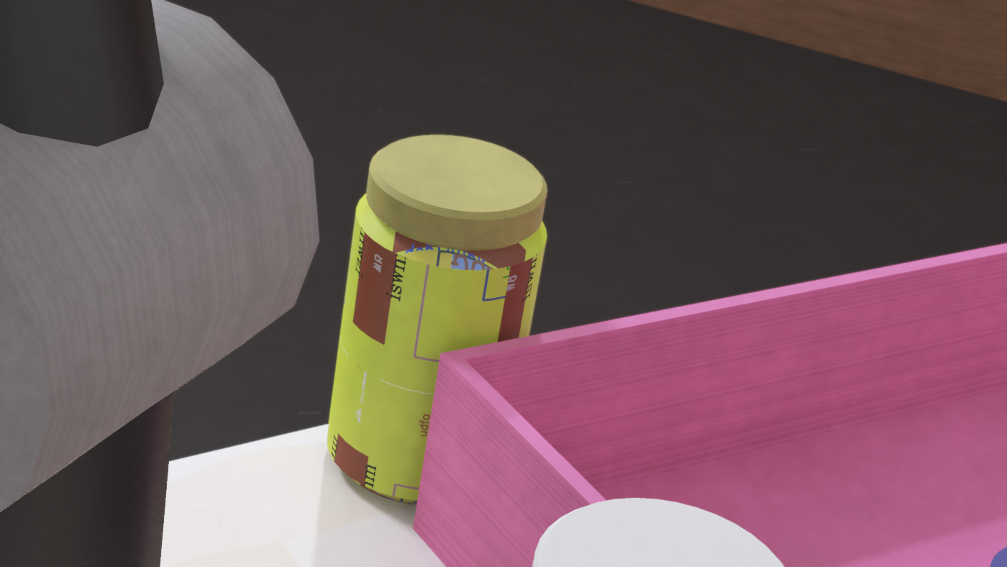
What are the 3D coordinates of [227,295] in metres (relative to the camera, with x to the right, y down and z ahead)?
(-0.066, 0.003, 0.497)

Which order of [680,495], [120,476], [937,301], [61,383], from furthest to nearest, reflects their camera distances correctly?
[937,301]
[680,495]
[120,476]
[61,383]

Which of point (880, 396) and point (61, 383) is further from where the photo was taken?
point (880, 396)

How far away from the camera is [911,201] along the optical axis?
9.421 feet

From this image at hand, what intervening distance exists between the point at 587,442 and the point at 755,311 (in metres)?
0.082

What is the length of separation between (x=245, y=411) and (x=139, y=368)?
1710 mm

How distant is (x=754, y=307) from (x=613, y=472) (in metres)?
0.082

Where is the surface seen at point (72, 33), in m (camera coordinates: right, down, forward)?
(-0.095, -0.055, 0.455)

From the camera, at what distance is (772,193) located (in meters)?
2.825

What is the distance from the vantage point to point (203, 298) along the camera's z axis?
19.20 inches

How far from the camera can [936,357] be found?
0.858m

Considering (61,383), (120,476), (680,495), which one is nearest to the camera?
(61,383)

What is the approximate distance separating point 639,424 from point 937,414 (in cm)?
16.0

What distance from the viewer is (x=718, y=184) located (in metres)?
2.825

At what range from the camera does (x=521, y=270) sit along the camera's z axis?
2.360 feet

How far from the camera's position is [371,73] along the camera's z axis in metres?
2.975

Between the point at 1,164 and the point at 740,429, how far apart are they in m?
0.426

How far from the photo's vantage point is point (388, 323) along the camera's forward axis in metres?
0.723

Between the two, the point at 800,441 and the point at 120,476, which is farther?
the point at 800,441

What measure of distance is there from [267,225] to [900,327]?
39.4 centimetres

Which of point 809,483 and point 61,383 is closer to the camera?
point 61,383

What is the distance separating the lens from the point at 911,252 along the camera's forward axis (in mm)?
2732

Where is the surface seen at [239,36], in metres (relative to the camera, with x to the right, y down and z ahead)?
(-0.387, -0.361, 3.021)
